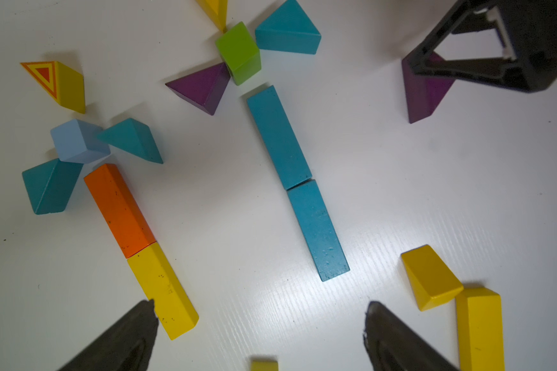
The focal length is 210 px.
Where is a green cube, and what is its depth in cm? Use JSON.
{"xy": [236, 45], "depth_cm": 18.7}
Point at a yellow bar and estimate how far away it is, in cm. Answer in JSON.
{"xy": [176, 313], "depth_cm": 21.7}
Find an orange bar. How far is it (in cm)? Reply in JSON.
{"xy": [110, 192], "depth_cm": 21.6}
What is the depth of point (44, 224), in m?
0.237
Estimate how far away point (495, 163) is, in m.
0.206
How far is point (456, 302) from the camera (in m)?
0.212
